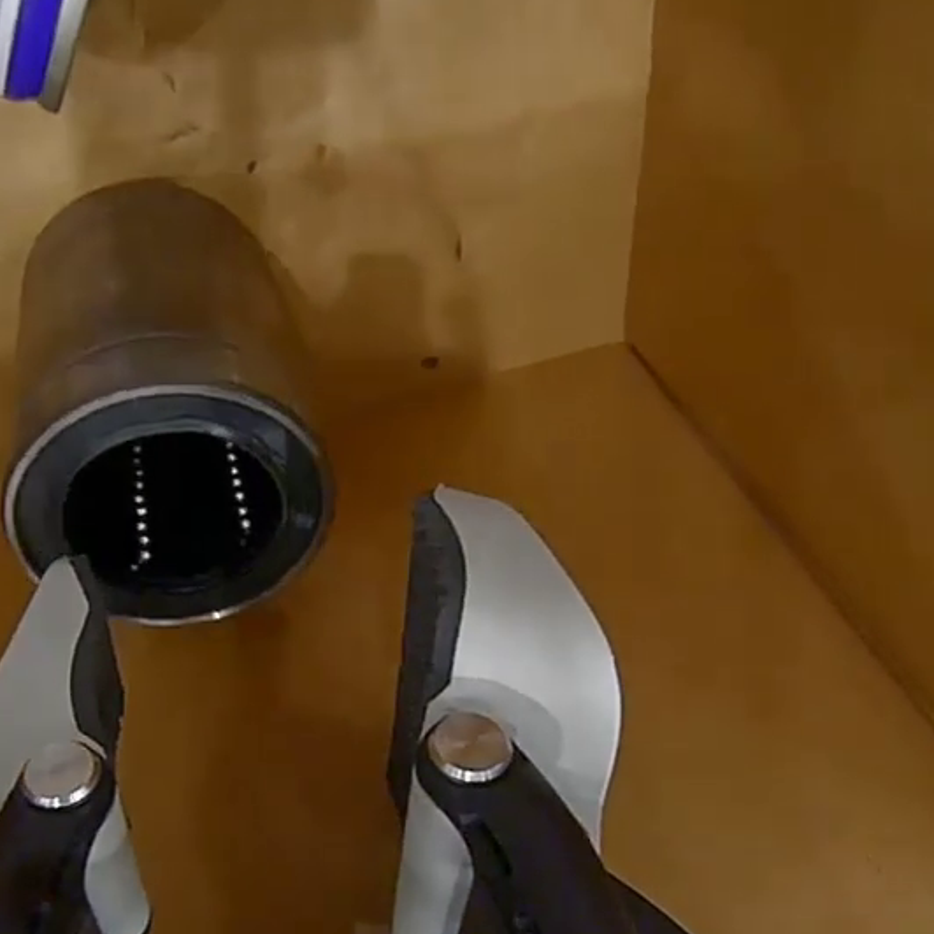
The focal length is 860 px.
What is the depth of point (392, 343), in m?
0.20
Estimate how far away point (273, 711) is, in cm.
16.5
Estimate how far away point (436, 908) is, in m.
0.08
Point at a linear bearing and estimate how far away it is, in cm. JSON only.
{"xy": [160, 394], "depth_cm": 12.7}
